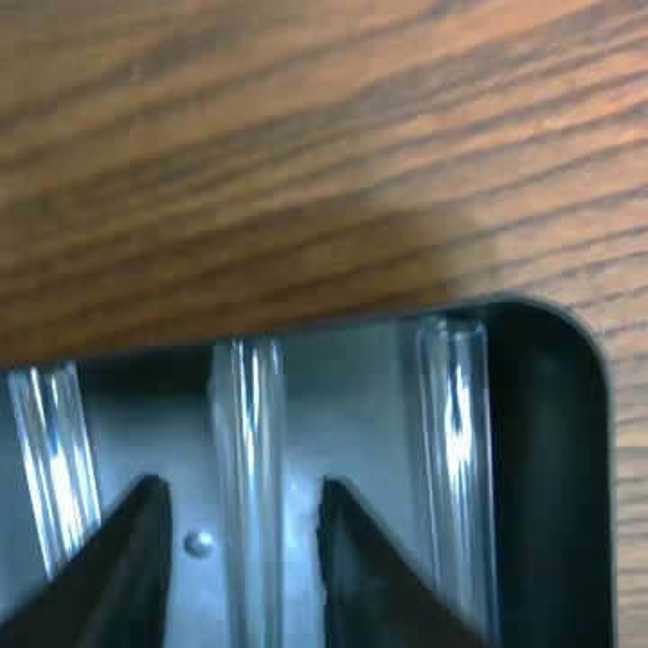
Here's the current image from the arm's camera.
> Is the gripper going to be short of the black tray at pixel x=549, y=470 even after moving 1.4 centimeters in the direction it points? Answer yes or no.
Yes
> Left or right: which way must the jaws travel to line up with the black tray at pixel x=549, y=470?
right
